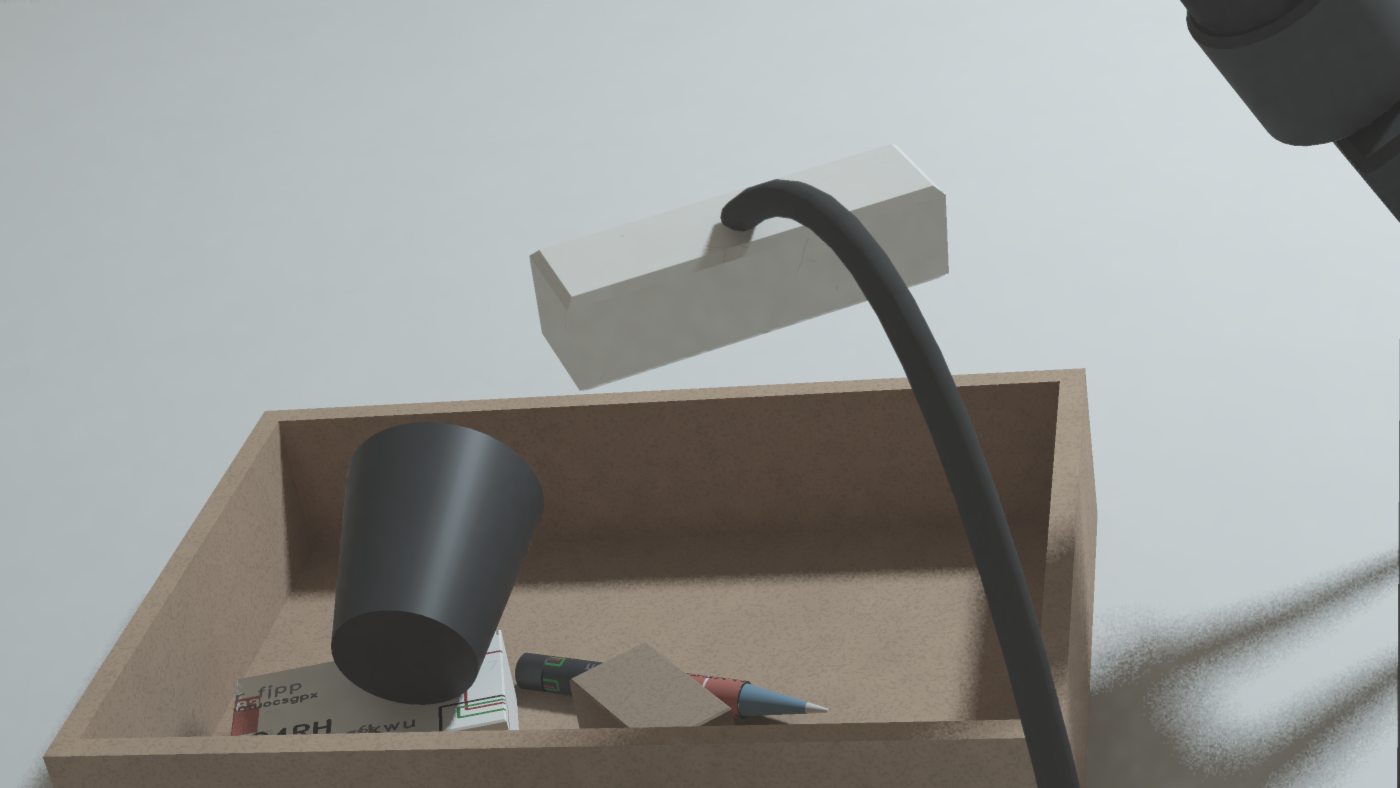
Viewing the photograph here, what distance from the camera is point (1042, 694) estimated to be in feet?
1.45

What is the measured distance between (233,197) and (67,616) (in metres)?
0.49

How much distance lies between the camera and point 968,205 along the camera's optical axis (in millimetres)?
1381

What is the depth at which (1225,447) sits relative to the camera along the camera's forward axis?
3.636 feet

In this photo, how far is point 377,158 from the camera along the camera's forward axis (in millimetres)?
1585

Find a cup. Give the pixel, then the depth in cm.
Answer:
[428, 558], 92.9 cm

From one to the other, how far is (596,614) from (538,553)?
2.54 inches

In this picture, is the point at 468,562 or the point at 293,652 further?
the point at 293,652

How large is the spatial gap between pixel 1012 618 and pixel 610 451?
0.66 meters

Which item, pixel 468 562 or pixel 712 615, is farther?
pixel 712 615

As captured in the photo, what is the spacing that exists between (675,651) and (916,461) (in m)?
0.14

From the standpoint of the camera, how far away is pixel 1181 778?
2.973 feet

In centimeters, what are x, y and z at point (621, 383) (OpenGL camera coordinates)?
(-4.1, 0.5, -125.4)

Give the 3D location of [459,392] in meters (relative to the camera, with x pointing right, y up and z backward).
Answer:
(-0.128, 0.001, -1.273)

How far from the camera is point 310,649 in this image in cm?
107.0

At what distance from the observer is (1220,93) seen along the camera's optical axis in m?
1.47

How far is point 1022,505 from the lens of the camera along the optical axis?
106.7cm

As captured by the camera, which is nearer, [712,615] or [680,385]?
[712,615]
